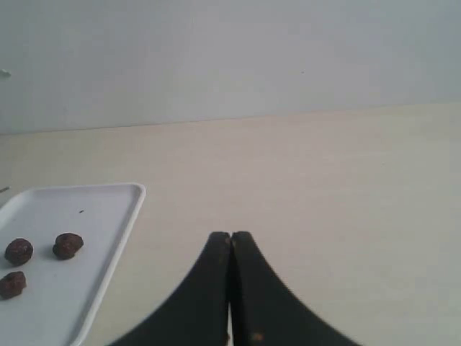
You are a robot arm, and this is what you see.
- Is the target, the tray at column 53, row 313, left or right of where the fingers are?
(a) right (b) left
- (b) left
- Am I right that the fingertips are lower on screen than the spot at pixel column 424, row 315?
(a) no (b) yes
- (a) no
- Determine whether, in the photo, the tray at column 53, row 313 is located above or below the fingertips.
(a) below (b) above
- (a) below
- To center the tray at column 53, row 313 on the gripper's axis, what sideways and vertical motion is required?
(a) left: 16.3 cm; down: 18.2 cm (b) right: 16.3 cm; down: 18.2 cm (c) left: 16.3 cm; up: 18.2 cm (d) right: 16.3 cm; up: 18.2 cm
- (a) left: 16.3 cm; down: 18.2 cm
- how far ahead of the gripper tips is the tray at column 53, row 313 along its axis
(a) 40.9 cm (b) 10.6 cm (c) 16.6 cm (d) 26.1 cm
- (c) 16.6 cm
